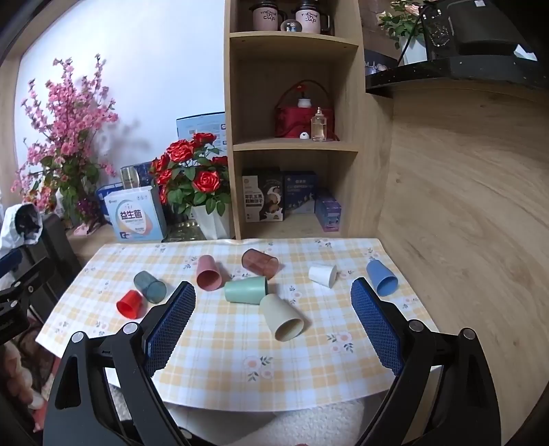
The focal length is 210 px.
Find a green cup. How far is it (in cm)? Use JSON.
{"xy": [250, 290], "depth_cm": 50.6}
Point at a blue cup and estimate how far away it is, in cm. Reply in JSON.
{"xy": [384, 281], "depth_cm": 55.3}
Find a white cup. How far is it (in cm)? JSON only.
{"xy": [323, 274], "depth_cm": 56.4}
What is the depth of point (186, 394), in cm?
30.3
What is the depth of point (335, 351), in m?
0.398
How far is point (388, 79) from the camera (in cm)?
40.1
